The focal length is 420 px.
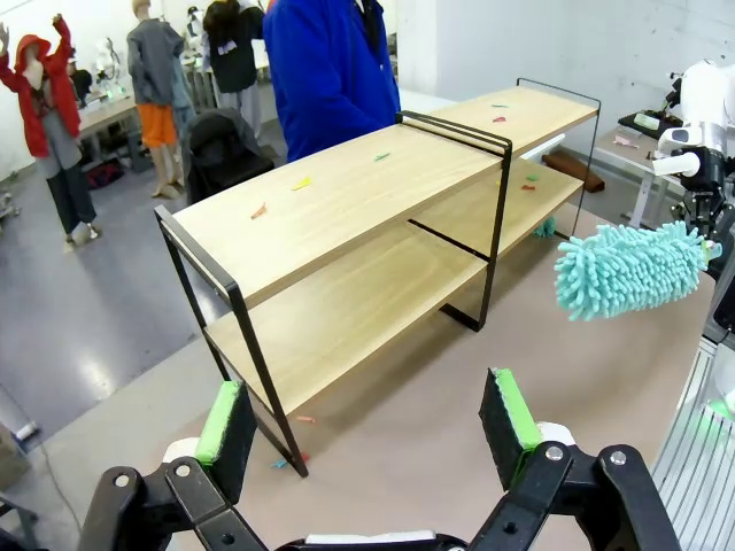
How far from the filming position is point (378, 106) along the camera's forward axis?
3.034 feet

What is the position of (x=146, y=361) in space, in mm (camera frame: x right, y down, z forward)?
(-1077, 388, 1815)

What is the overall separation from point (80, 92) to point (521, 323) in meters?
4.238

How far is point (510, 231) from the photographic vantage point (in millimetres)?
705

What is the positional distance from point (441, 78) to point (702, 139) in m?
3.239

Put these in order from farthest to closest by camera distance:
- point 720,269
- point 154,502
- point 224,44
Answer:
point 224,44 > point 720,269 > point 154,502

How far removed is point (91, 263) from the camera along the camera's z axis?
2.510m

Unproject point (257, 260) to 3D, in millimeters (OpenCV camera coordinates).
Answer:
(-101, -20, 377)

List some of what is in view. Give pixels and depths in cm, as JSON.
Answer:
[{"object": "duster", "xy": [626, 269], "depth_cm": 41.6}]

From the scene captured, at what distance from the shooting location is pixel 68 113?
205.6 cm

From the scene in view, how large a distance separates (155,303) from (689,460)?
7.936 ft

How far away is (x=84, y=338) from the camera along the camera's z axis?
195.8cm

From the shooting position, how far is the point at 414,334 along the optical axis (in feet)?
2.459

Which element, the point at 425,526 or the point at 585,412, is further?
the point at 585,412

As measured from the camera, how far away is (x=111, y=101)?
125.23 inches

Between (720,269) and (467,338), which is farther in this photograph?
(720,269)

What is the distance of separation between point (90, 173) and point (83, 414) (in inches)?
111.10

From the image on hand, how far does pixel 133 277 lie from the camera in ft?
7.697
